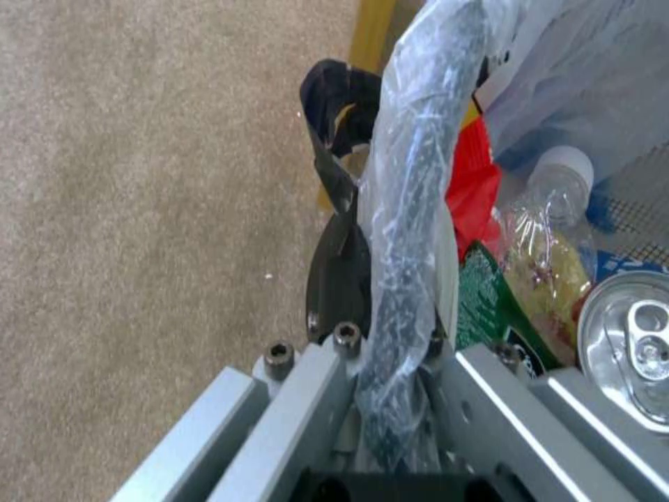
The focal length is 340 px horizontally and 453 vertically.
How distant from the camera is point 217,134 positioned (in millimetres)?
458

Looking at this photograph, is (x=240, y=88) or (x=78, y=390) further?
(x=240, y=88)

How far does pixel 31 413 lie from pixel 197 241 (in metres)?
0.196

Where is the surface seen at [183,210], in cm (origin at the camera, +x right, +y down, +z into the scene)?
(-18.3, -4.0, 41.3)

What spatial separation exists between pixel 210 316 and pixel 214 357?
35 millimetres

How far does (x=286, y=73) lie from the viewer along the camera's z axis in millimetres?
515

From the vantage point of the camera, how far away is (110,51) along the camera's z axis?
470 millimetres

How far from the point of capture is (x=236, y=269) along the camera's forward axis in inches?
15.84

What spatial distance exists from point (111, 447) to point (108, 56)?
387 millimetres

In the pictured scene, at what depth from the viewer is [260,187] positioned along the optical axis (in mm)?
444

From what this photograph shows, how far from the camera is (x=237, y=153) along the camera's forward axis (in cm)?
45.3

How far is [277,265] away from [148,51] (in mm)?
309

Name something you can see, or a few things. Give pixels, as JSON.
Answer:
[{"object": "red wrapper", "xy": [478, 177]}, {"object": "can", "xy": [631, 341]}, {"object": "small bottle", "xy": [562, 182]}]

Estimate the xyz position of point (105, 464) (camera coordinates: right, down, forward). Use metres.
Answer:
(-0.215, 0.149, 0.317)

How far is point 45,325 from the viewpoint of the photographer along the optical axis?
0.345 m

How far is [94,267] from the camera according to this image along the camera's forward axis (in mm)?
372

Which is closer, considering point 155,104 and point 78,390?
point 78,390
